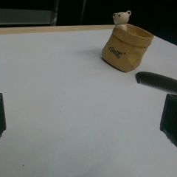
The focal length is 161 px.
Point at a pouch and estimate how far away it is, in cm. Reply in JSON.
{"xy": [127, 47], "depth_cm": 30.4}
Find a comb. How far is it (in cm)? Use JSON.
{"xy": [166, 84], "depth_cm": 32.3}
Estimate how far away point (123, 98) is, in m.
0.26
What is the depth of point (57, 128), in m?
0.19
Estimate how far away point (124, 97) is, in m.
0.27
